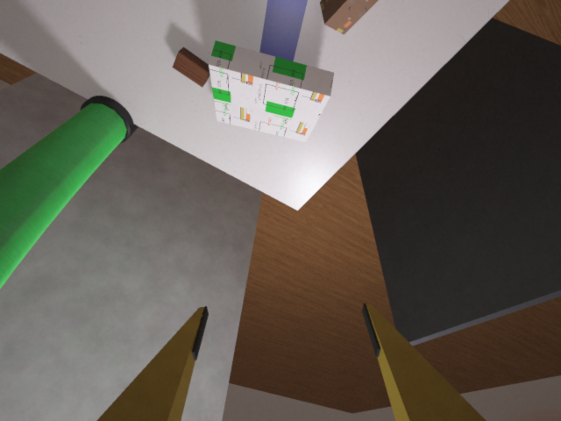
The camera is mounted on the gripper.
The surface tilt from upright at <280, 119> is 57 degrees.
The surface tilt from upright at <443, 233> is 0 degrees.
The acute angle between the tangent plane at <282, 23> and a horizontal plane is 0 degrees.
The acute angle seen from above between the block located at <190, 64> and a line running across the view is 35 degrees.
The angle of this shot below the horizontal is 46 degrees.
